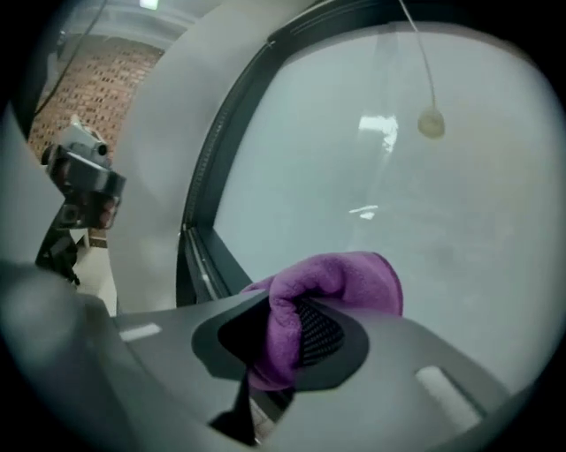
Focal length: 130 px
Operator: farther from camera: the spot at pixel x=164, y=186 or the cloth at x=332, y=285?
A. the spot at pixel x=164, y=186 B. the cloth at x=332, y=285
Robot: A.
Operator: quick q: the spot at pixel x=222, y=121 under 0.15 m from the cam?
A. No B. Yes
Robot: A.
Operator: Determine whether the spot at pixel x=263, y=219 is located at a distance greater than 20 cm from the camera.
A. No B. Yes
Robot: B.
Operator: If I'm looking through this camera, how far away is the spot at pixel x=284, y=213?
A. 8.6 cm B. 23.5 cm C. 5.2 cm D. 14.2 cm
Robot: B.
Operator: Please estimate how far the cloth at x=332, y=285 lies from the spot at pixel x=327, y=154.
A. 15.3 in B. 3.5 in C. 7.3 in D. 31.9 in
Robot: C.
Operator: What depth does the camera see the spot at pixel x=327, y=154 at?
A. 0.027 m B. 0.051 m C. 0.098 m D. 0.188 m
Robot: D.
